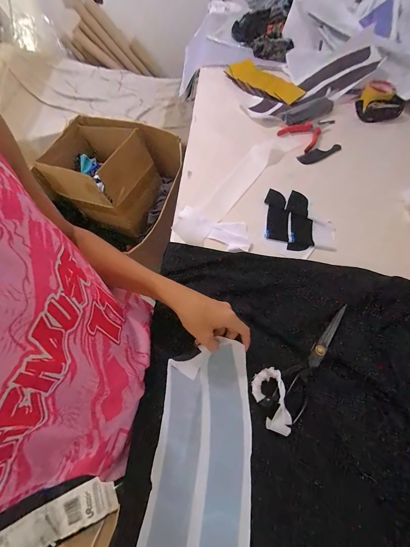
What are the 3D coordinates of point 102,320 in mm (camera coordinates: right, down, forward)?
(-127, 58, 291)

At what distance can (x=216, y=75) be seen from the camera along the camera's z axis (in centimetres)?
88.9

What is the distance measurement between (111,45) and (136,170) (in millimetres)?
1427

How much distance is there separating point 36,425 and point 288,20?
172.5cm

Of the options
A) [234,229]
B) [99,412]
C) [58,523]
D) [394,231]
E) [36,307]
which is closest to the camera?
[36,307]

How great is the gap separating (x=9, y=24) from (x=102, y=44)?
625 mm

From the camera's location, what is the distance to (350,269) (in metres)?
0.470

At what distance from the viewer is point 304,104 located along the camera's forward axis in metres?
0.735

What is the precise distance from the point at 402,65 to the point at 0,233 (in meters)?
1.486

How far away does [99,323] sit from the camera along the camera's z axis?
11.26 inches

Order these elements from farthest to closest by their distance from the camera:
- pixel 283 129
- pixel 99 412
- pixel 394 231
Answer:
1. pixel 283 129
2. pixel 394 231
3. pixel 99 412

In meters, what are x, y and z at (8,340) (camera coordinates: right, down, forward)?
(-0.142, 0.048, 0.170)

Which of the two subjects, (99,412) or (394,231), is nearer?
(99,412)

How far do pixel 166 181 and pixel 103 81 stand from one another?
1.254 meters

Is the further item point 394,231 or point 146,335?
point 394,231

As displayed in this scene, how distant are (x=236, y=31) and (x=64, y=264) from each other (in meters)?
1.347

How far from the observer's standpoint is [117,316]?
0.328m

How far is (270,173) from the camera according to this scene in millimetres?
626

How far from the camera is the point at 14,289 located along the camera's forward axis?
0.177 meters

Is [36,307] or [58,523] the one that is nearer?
[36,307]

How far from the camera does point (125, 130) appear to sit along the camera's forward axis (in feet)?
3.235

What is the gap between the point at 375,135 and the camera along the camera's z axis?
79.2cm

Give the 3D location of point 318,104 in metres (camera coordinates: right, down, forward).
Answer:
(0.352, -0.524, 0.729)
